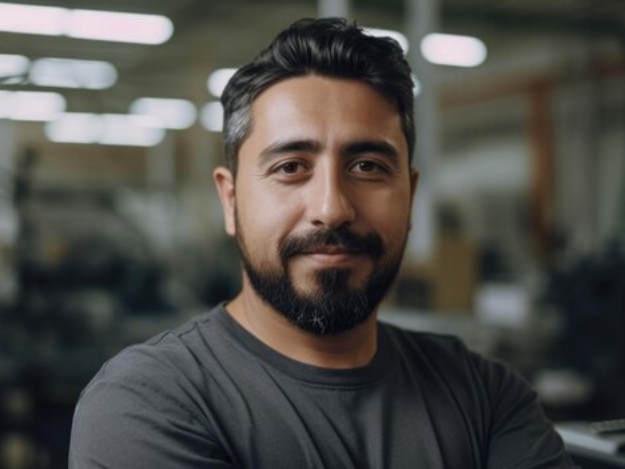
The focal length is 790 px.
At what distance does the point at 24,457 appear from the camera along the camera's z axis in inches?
156

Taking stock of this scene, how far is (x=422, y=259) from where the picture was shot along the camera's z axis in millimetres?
3332

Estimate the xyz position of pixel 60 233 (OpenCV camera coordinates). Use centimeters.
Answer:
(-166, -1, 522)

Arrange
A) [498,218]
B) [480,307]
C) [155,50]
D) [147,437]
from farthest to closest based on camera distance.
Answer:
1. [498,218]
2. [155,50]
3. [480,307]
4. [147,437]

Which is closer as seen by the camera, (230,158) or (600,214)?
(230,158)

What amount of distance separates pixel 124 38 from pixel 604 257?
4.34 meters

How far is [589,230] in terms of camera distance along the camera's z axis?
7542 mm

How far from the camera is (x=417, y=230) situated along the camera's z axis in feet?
9.91

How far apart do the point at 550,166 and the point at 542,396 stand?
540 cm

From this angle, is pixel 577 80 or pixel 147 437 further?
pixel 577 80

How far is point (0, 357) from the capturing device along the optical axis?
444 centimetres

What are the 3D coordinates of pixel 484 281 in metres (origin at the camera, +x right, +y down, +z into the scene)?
(1.42, 0.39, 6.51)

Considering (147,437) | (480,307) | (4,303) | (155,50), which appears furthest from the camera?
(155,50)

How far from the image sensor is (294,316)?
3.35ft

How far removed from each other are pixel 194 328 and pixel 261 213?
19cm

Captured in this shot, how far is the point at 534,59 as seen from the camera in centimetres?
833

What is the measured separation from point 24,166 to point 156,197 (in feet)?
16.4

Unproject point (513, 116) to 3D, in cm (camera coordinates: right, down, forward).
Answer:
(225, -132, 884)

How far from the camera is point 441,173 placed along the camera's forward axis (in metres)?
9.98

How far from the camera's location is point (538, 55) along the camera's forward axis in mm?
8273

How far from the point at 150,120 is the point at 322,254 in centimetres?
929

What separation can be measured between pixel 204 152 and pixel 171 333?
27.2ft

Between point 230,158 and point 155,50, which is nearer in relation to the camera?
point 230,158
